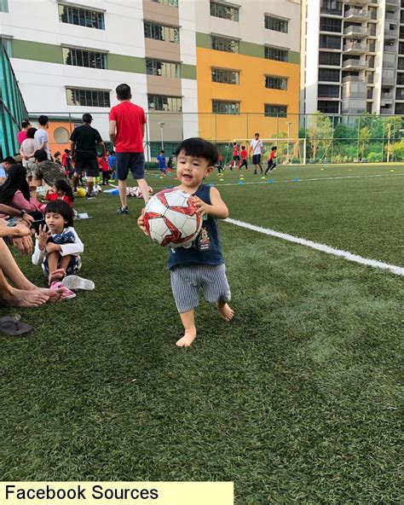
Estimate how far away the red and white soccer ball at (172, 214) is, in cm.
204.7
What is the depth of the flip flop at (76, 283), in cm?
294.5
